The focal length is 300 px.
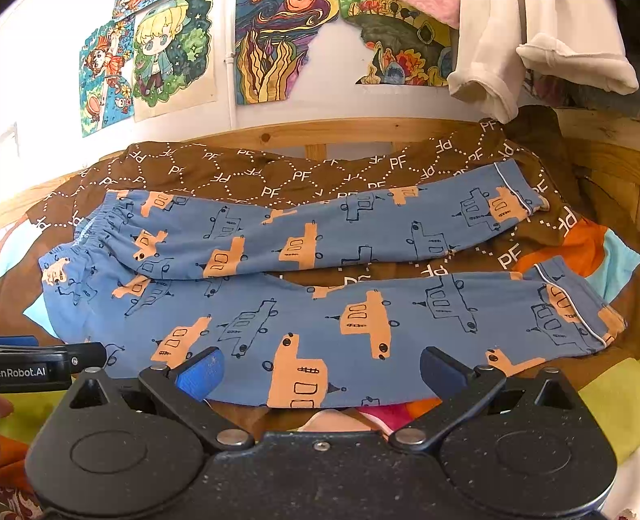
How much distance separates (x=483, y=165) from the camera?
40.6 cm

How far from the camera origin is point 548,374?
0.069 meters

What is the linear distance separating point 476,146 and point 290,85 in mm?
449

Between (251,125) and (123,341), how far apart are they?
1.962ft

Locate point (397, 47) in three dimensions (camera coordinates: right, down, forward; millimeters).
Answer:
(184, -517, 580)

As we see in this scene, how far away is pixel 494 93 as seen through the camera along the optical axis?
13.02 inches

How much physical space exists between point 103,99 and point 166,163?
1.609ft

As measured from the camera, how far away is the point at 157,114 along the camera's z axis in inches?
26.76

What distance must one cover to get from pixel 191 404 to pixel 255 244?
322 millimetres

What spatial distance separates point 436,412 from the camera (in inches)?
2.44

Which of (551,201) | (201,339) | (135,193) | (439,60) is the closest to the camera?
(201,339)

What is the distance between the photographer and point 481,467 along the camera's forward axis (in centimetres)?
4.0

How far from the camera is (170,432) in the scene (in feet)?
0.166

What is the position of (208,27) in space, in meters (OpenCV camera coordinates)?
(-0.292, -0.614, 0.578)

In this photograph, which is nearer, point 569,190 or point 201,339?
point 201,339

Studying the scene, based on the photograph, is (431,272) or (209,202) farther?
(209,202)

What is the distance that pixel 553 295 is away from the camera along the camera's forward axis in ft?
0.735
